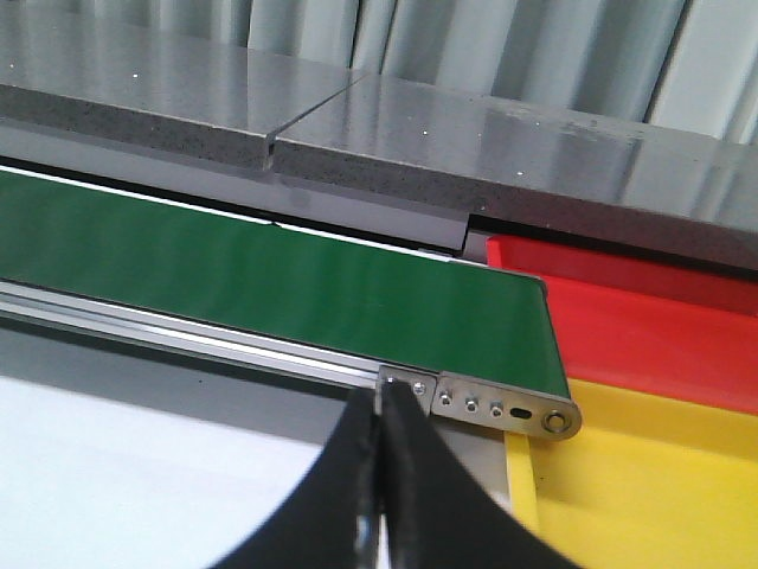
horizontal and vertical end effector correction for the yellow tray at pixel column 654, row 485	right by 0.171 m, down by 0.185 m
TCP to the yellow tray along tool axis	0.202 m
